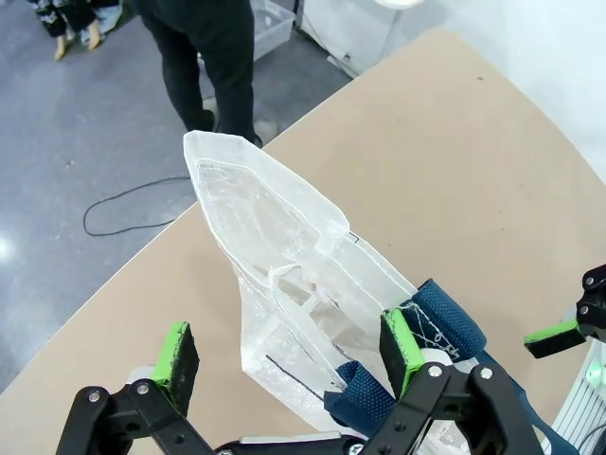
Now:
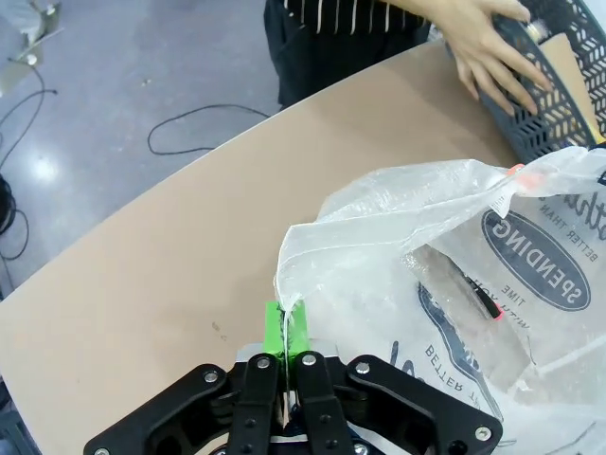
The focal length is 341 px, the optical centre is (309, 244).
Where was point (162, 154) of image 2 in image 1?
[100, 236]
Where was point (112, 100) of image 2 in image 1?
[42, 186]
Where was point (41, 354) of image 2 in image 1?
out of view
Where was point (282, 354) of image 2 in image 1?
on the gripper
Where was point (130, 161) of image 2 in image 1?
[68, 248]
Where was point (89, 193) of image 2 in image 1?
[36, 285]
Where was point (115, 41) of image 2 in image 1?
[38, 122]
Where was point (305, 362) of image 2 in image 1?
on the gripper
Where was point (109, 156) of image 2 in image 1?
[48, 246]
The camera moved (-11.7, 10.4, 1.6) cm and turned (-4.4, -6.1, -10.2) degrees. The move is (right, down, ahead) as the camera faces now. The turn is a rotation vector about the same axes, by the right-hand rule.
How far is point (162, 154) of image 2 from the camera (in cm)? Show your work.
Match in image 1: (100, 236)
Lens distortion: too large to triangulate
Depth: about 131.8 cm
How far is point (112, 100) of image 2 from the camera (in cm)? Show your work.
Match in image 1: (42, 186)
Lens distortion: too large to triangulate
Depth: about 136.6 cm
